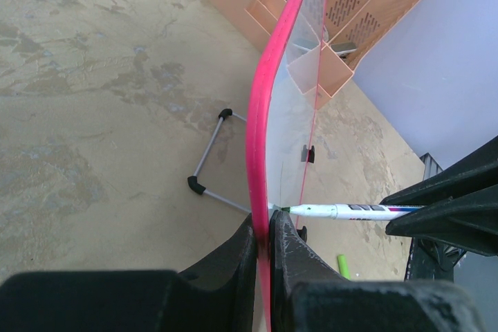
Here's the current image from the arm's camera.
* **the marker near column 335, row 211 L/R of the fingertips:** Right.
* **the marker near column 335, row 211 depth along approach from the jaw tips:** 22 mm.
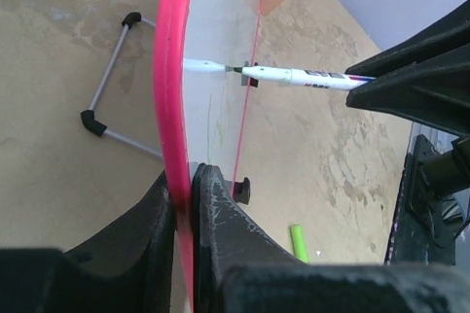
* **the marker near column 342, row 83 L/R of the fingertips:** Right.
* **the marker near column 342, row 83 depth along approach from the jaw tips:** 94 mm.
